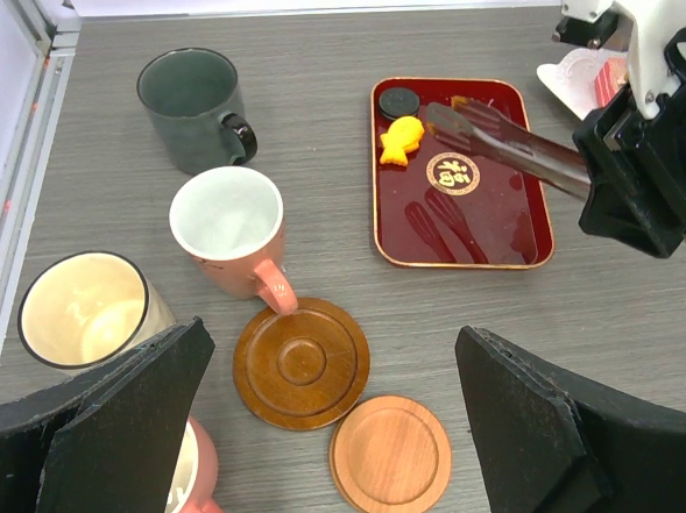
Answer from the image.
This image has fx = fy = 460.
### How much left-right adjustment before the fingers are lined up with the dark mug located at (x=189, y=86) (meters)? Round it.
left by 0.14 m

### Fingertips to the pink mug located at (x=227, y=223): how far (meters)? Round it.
around 0.26 m

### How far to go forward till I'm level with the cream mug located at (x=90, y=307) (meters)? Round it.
around 0.13 m

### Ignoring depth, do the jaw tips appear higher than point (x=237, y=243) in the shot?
no

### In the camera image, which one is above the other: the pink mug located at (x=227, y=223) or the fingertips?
the pink mug located at (x=227, y=223)

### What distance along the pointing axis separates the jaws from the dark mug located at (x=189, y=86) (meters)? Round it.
around 0.35 m

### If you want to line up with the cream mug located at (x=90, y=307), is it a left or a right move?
left

